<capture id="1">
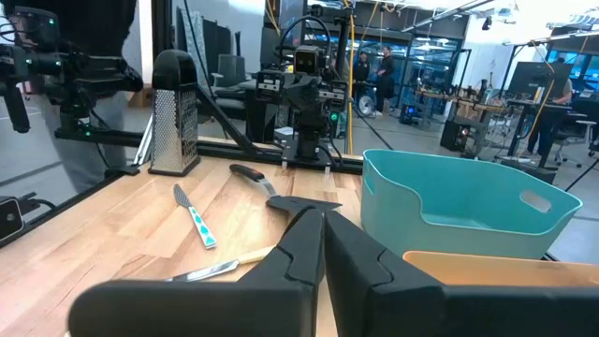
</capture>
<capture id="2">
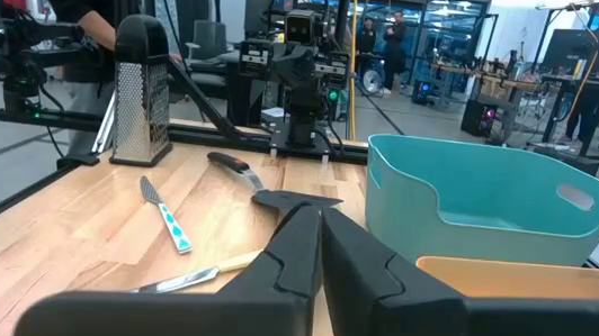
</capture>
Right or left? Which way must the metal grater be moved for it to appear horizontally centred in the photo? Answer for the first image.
right
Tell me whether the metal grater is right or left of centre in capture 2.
left
